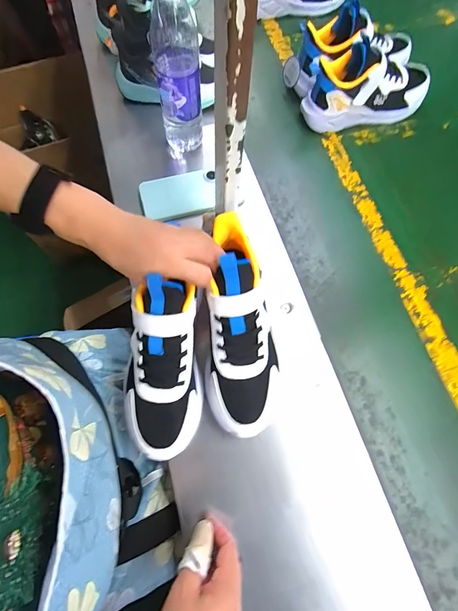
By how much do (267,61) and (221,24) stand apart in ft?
1.834

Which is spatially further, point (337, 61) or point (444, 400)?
point (337, 61)

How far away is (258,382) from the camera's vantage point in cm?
36.7

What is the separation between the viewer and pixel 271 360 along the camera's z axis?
0.379 meters

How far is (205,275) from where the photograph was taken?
325 mm

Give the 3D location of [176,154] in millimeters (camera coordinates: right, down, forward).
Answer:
(-91, -260, 541)

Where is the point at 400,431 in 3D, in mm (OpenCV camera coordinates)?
(231, 170, 424)

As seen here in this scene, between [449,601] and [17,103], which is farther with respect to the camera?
[17,103]

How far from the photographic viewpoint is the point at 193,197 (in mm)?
545

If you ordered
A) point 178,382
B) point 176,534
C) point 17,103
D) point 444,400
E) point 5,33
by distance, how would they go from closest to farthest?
point 178,382 → point 176,534 → point 444,400 → point 17,103 → point 5,33

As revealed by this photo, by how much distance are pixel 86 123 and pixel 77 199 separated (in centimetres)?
94.1

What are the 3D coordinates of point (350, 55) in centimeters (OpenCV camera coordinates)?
(20.9, -43.0, 54.0)

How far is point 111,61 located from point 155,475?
75.1 centimetres

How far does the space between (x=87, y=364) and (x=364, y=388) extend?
0.376 meters

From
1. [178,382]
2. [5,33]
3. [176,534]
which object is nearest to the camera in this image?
[178,382]

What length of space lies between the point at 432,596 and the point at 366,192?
1.839 feet

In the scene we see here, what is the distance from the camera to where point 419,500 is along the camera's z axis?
387mm

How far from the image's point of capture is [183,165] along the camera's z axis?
0.542 meters

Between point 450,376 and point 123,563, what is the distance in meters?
0.475

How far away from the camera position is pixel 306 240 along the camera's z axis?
1.682 ft

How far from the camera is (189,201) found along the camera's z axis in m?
0.550

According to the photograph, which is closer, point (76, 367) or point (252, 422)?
point (252, 422)

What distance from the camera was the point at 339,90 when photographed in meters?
0.525
